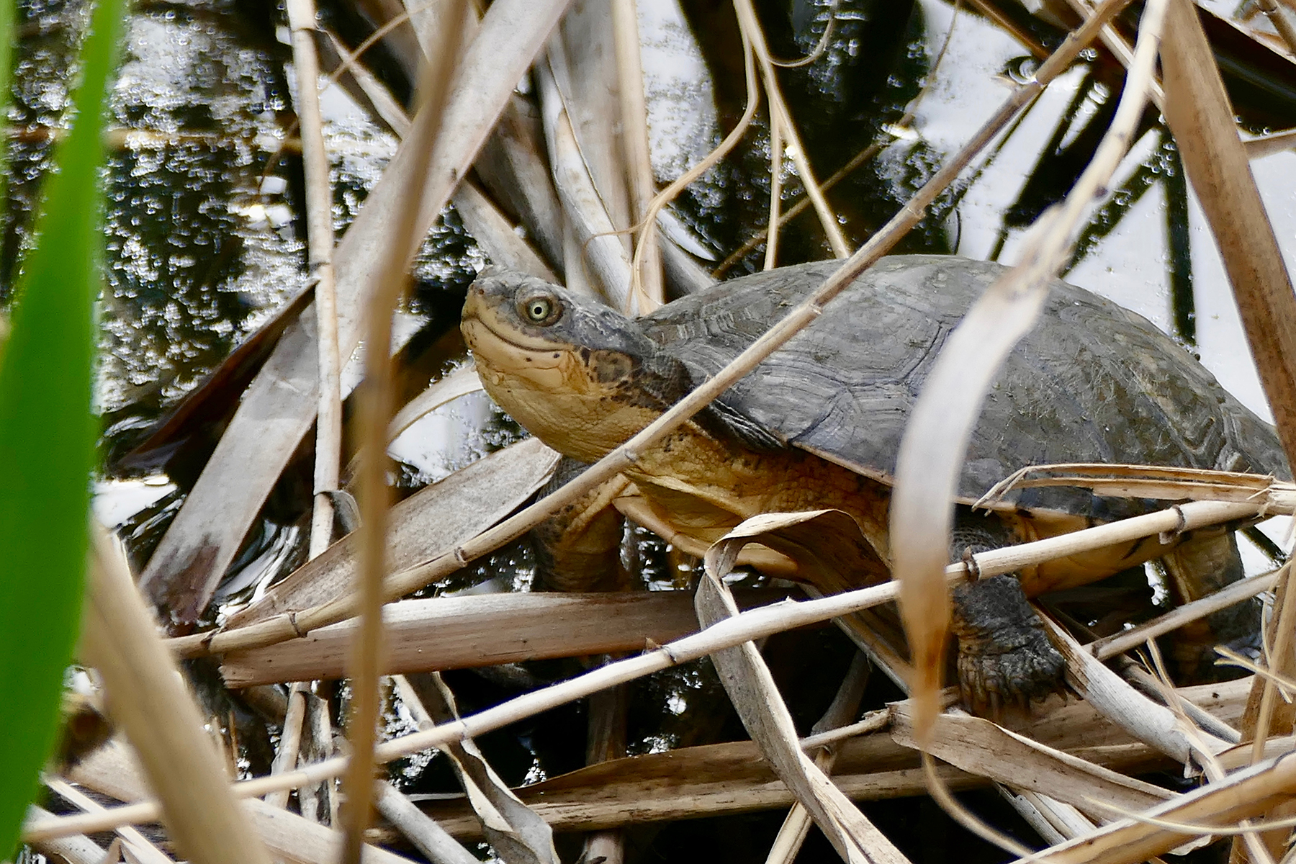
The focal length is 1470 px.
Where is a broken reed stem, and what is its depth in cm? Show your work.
Location: (695, 646)
Opposite edges: (24, 837), (1257, 510)
Size in pixels = sqrt((1257 - 24)^2 + (837 - 510)^2) = 1276 px
Actual size: about 25.4 cm
Depth = focal length * actual size / size in pixels = 1470 * 25.4 / 1276 = 29.3 cm
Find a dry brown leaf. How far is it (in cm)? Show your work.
Location: (417, 526)
Opposite edges: (228, 627), (555, 453)
Size in pixels = sqrt((555 - 228)^2 + (627 - 453)^2) = 370 px
Actual size: about 10.6 cm
Depth = focal length * actual size / size in pixels = 1470 * 10.6 / 370 = 42.1 cm
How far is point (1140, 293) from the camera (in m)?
0.557
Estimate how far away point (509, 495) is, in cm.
43.1
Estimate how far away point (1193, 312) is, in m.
0.548
